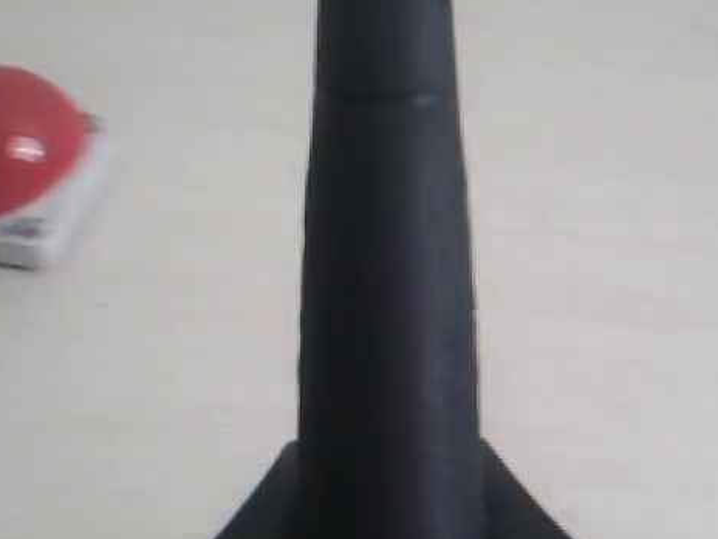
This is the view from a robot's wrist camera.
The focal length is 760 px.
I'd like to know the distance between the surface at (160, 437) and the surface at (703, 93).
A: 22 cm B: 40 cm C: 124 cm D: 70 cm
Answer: B
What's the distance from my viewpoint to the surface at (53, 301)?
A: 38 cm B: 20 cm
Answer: A
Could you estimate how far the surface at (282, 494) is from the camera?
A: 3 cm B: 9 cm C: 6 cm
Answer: B
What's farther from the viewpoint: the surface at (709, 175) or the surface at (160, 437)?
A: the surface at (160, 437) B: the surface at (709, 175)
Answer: B
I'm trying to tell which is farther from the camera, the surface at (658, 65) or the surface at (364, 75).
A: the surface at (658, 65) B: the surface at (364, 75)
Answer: A
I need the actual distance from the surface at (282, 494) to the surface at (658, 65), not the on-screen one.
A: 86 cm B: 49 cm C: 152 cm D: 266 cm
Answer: B
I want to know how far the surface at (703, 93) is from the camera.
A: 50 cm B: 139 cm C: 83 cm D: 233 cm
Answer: A
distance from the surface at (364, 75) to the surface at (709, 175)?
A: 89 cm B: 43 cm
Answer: B
